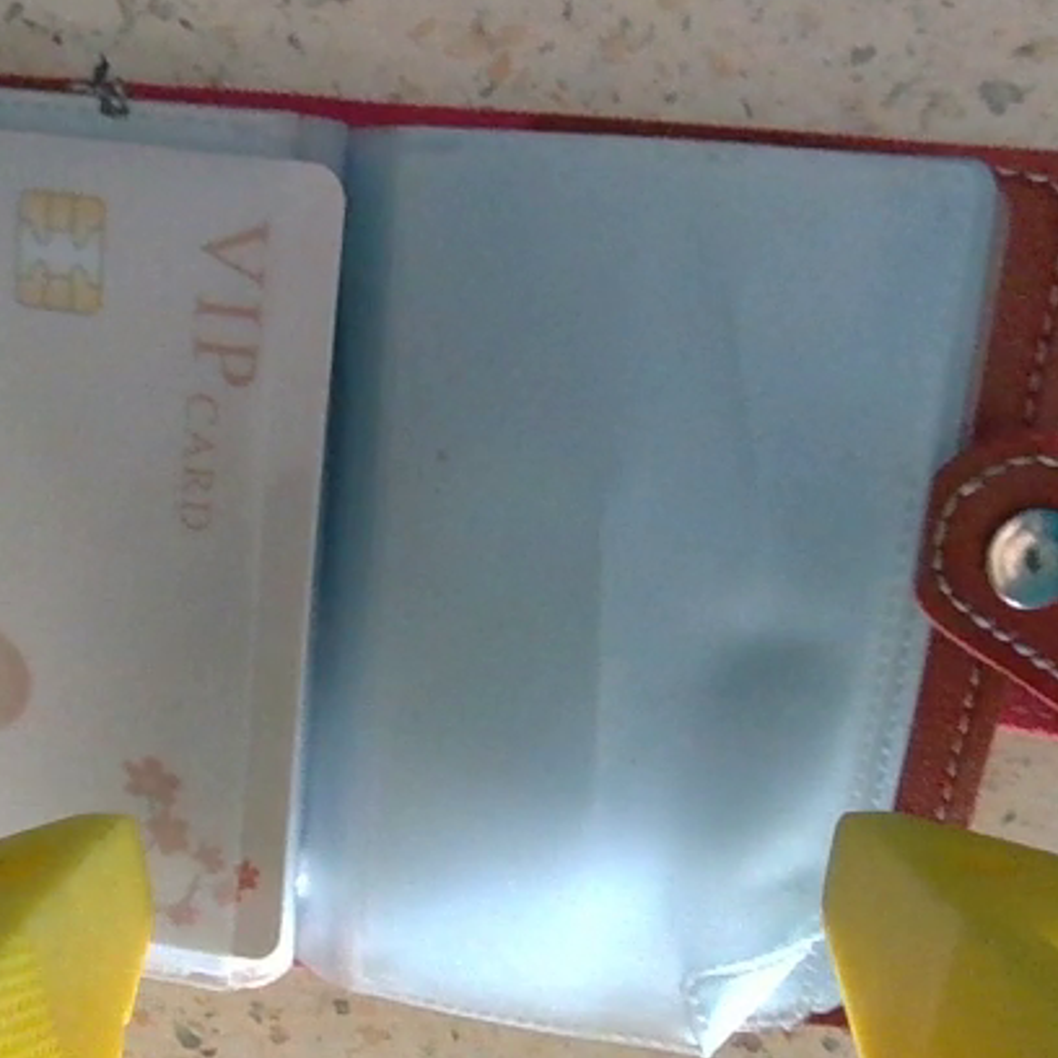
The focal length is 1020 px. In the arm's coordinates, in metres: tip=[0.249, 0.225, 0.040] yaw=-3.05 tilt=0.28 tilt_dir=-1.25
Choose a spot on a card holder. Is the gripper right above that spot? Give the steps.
Card holder: pixel (418, 452)
Going straight down, the gripper lands at: (493, 790)
Offset right in the image ≈ -0.008 m
Offset up in the image ≈ 0.036 m
Image right, in the arm's axes = (cos(yaw), sin(yaw)) = (cos(-3.05), sin(-3.05)) = (-0.996, -0.091)
Image up, in the arm's axes = (-sin(yaw), cos(yaw)) = (0.091, -0.996)
Move = offset right × image right + offset up × image up = -0.008 × (-0.996, -0.091) + 0.036 × (0.091, -0.996) = (0.011, -0.035) m
Target = tip + move = (0.249, 0.225) + (0.011, -0.035) = (0.260, 0.190) m
Distance to move = √(0.011² + (-0.035)²) = 0.037 m
Lined up (within 0.02 m)? 0.037 ≥ 0.02, so no
